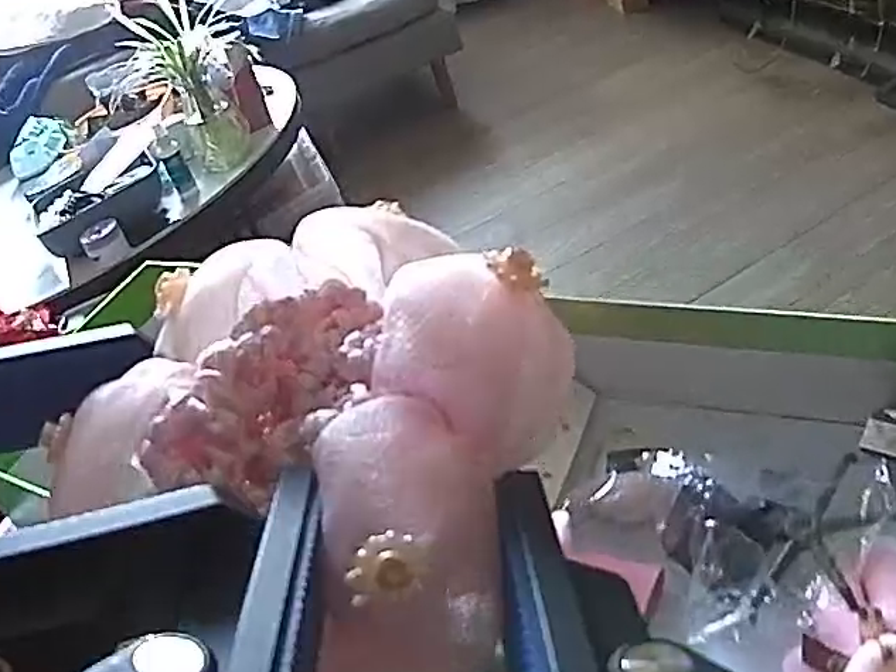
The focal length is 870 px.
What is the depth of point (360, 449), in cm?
10.9
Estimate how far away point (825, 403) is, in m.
0.376
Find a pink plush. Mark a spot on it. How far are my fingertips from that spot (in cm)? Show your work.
Where the fingertips would meet: at (417, 516), depth ~ 12.9 cm
Pink plush: at (470, 341), depth ~ 11.9 cm
Forward = object depth - fingertip depth = 11.9 - 12.9 = -1.0 cm
Right of the fingertips ~ 0.7 cm
Down from the fingertips ~ -2.8 cm
Total distance = sqrt(forward**2 + right**2 + down**2) = sqrt((-1.0)**2 + 0.7**2 + (-2.8)**2) = 3.1 cm
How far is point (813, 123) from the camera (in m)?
1.565
